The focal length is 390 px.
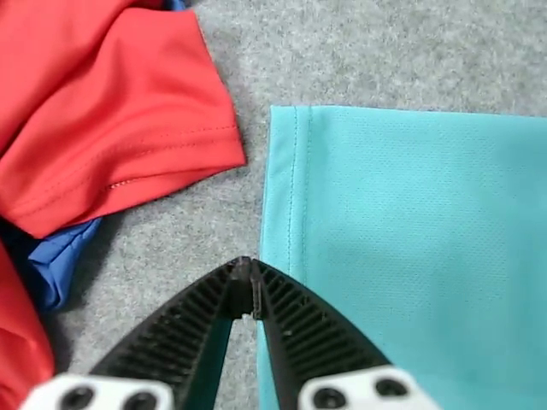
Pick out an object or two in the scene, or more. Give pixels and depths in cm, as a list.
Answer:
- red shirt [112, 112]: 17.0 cm
- teal shirt [410, 240]: 17.0 cm

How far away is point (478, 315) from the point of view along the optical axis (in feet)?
0.533

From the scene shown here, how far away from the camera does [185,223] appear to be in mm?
182

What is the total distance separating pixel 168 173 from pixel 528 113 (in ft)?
0.537

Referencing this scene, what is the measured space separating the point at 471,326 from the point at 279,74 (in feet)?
0.464

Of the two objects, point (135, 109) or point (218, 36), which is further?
point (218, 36)

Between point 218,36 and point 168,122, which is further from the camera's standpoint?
point 218,36

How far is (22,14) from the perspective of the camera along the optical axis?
0.552 ft

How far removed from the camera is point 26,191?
162mm

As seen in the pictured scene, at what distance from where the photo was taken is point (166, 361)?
8.5cm

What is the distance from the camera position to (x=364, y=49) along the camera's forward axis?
0.189m

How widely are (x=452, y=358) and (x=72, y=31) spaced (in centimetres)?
21.0

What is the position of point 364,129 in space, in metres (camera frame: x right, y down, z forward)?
(0.046, -0.033, 0.181)

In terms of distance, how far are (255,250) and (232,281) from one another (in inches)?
2.38

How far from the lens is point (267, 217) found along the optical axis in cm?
17.9

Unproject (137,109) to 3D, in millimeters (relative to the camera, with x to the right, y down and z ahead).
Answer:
(-56, -40, 171)

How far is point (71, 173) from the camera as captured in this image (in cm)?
16.5

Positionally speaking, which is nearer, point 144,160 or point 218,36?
point 144,160
